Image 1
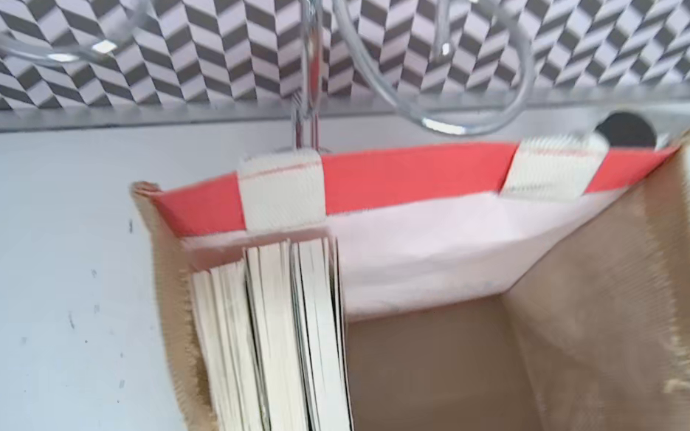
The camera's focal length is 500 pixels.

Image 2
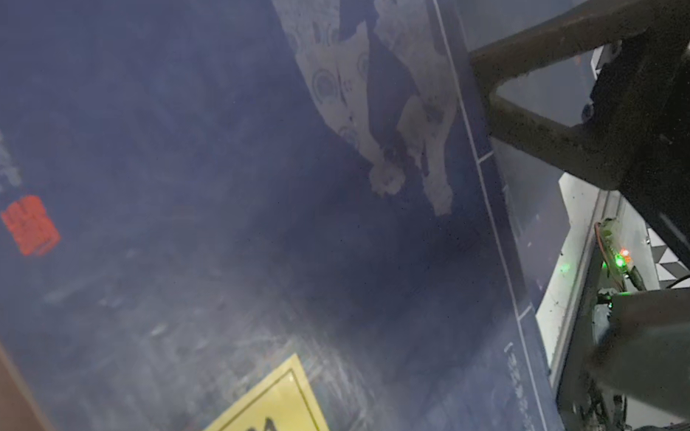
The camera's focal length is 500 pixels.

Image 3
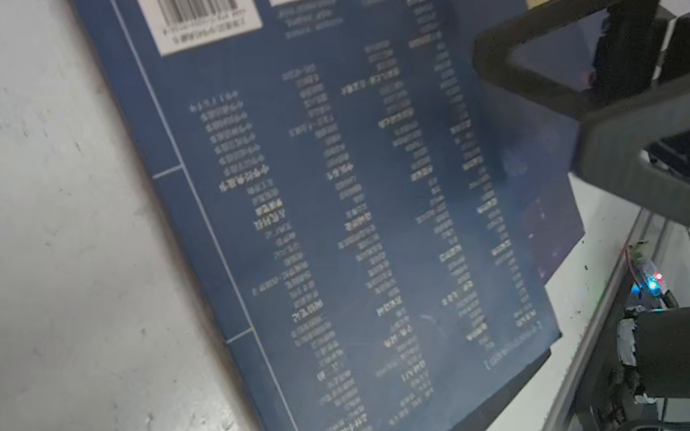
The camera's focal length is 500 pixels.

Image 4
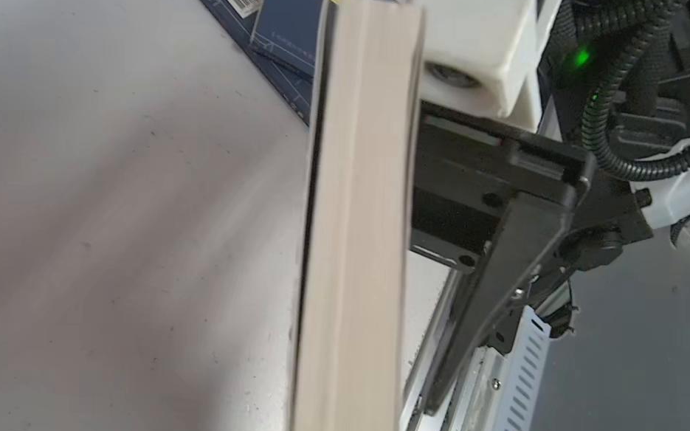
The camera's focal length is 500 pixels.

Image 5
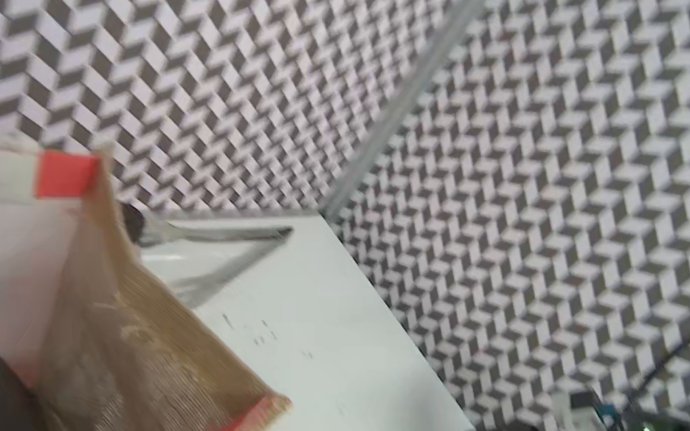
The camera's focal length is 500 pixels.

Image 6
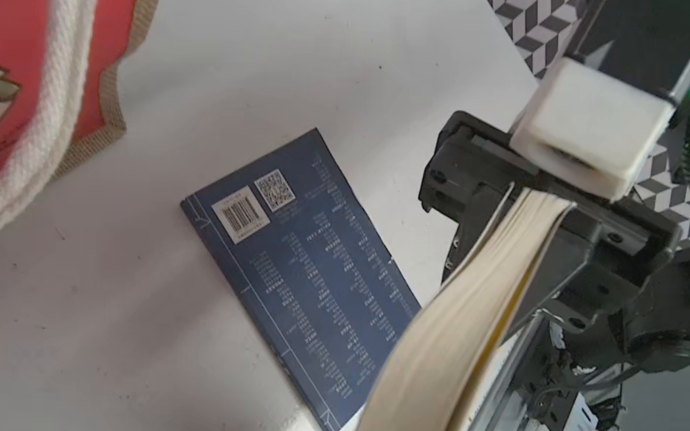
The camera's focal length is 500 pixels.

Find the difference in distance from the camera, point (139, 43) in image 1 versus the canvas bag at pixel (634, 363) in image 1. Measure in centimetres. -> About 17.9 centimeters
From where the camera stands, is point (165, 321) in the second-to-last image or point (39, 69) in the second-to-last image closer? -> Point (165, 321) in the second-to-last image
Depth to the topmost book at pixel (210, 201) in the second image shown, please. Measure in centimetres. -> About 9.4 centimeters
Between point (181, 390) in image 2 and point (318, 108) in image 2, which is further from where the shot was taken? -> Point (318, 108) in image 2
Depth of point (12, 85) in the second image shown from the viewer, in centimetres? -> About 7.1 centimeters
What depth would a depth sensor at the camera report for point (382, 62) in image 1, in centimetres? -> About 52.2 centimeters
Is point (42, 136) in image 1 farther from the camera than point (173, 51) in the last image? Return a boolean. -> True
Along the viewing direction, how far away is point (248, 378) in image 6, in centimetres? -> About 34.4 centimeters
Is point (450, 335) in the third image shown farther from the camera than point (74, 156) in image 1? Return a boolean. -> False
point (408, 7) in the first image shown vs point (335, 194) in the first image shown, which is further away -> Point (408, 7) in the first image shown
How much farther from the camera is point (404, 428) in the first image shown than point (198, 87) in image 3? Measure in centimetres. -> 25.1 centimeters
